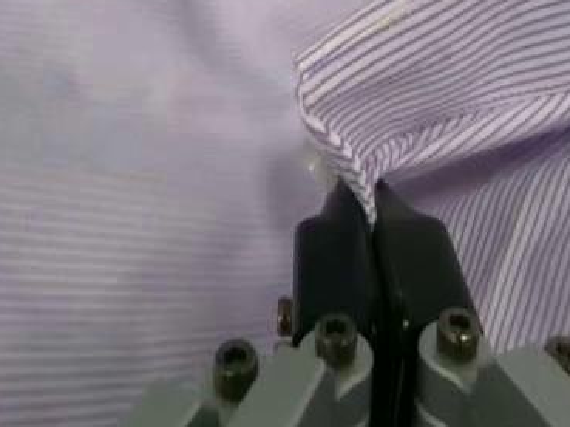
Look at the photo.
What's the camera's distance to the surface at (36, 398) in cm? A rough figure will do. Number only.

14

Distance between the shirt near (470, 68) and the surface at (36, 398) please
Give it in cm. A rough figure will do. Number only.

13

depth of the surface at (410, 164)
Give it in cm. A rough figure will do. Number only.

14

